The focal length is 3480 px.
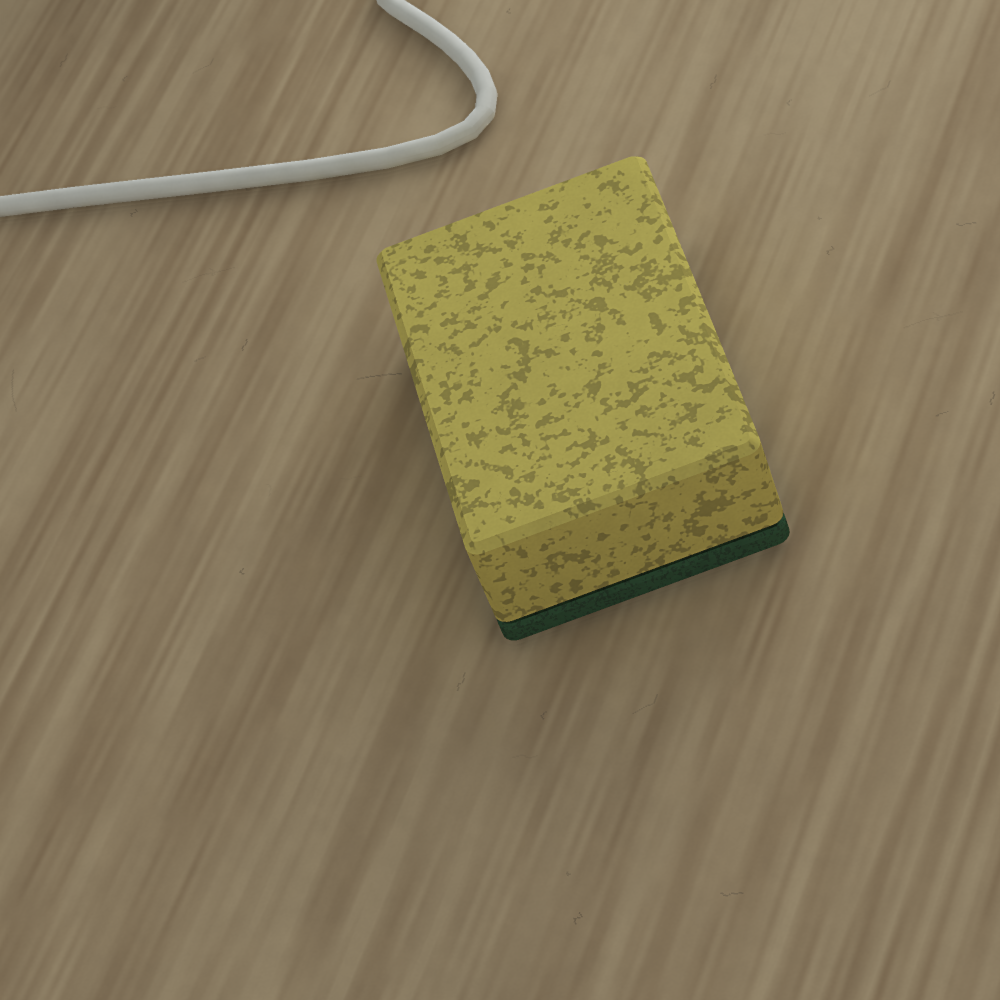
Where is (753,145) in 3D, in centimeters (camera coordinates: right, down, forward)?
(6.5, -9.1, 89.4)

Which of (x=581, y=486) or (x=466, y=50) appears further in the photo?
(x=466, y=50)

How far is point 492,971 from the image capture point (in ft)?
2.446

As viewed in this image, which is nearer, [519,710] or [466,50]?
[519,710]

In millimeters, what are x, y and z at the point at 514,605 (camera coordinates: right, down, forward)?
(3, 24, 796)

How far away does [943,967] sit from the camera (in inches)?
28.15

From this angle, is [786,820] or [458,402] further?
[458,402]

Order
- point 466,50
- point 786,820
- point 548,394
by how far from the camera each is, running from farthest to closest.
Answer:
point 466,50 > point 548,394 > point 786,820

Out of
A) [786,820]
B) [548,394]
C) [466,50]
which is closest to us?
[786,820]

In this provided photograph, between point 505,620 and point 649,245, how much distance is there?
100 mm

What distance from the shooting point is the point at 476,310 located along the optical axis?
2.726 feet

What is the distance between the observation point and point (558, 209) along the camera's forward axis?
84.6 cm

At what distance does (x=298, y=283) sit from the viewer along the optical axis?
0.907 meters

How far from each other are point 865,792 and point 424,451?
0.528 feet

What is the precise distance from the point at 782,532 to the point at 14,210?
265 millimetres

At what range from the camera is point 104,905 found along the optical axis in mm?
787

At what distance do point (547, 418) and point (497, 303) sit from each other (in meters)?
0.043

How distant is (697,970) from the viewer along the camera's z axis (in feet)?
2.399

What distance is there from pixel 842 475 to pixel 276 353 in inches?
6.38

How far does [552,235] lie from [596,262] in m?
0.016

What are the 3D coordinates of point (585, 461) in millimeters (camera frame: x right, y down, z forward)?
(19, -9, 789)

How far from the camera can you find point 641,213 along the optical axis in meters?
0.837

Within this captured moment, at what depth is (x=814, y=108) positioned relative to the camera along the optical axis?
2.942 ft
